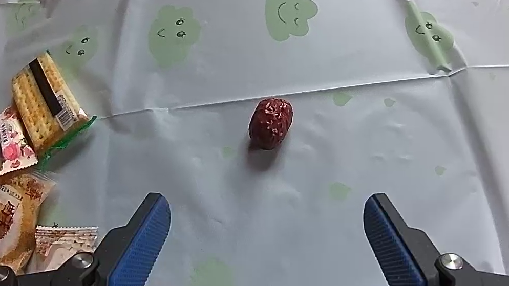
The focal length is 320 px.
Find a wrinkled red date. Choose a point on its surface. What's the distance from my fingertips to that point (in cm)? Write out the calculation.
Where the fingertips would meet: at (268, 197), depth: about 12.9 cm
Wrinkled red date: at (271, 119), depth: about 18.8 cm
Forward = object depth - fingertip depth = 18.8 - 12.9 = 5.9 cm
Right of the fingertips: about 0.2 cm
Down from the fingertips: about -3.1 cm
Distance = sqrt(forward^2 + right^2 + down^2) = sqrt(5.9^2 + 0.2^2 + (-3.1)^2) = 6.7 cm
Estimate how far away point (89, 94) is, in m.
0.224
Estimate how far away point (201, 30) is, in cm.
25.1
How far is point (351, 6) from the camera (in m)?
0.257
